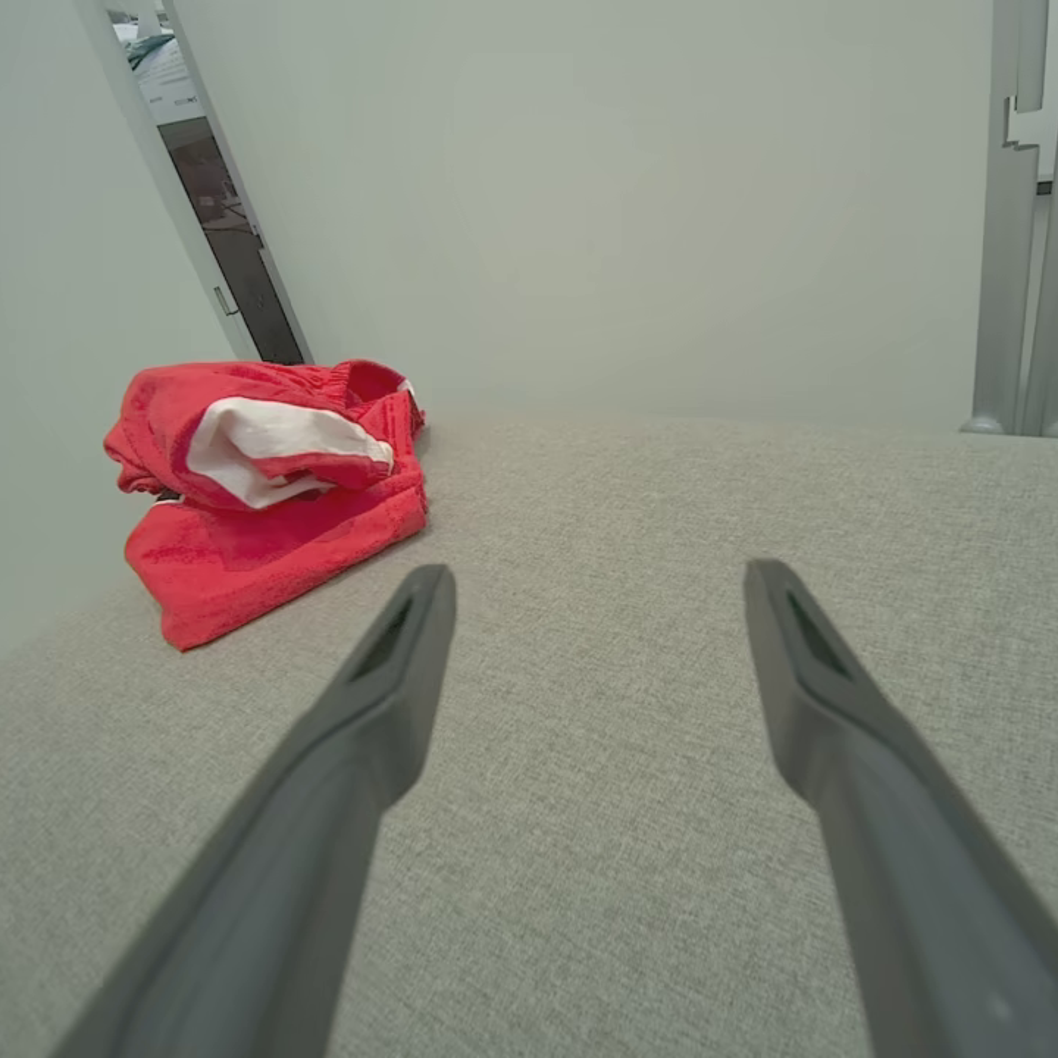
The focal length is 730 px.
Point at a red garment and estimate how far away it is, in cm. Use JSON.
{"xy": [275, 443], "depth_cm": 36.8}
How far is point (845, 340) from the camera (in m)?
0.684
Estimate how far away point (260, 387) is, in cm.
42.4
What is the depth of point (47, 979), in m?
0.243
